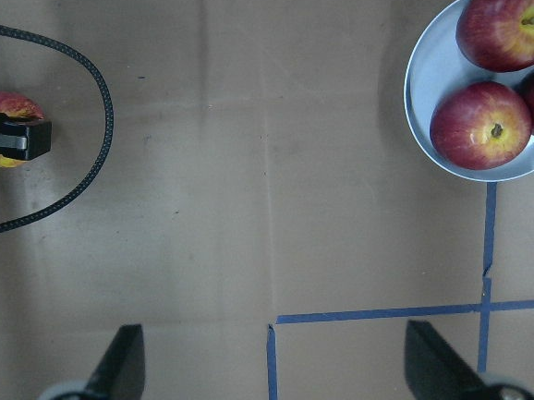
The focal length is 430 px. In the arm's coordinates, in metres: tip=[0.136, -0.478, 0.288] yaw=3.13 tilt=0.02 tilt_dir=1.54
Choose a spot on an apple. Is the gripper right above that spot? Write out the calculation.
Apple: at (481, 123)
Where the gripper would land: (254, 201)
Error right in the image ≈ 0.194 m
Error up in the image ≈ 0.075 m
Image right, in the arm's axes = (cos(yaw), sin(yaw)) = (cos(3.13), sin(3.13)) = (-1.000, 0.012)
Image up, in the arm's axes = (-sin(yaw), cos(yaw)) = (-0.012, -1.000)
Move = error right · image right + error up · image up = 0.194 · (-1.000, 0.012) + 0.075 · (-0.012, -1.000) = (-0.195, -0.073) m
Target = tip + move = (0.136, -0.478) + (-0.195, -0.073) = (-0.059, -0.551) m
Distance to move = √((-0.195)² + (-0.073)²) = 0.208 m
Lined up (within 0.02 m)? 0.208 ≥ 0.02, so no
